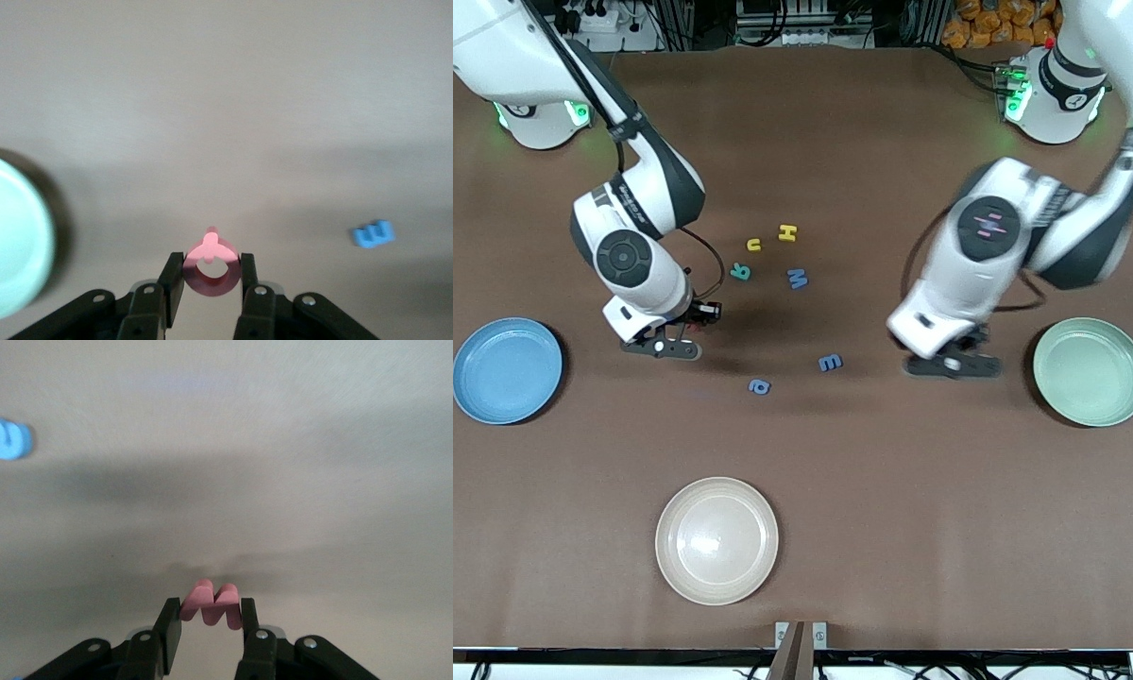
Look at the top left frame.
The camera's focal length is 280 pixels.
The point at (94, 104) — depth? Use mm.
303 mm

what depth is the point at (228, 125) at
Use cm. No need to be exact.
30 cm

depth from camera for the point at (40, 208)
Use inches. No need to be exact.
11 in

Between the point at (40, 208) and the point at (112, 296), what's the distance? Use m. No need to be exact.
0.23 m

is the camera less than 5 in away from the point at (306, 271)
no

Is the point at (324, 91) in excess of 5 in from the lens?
yes

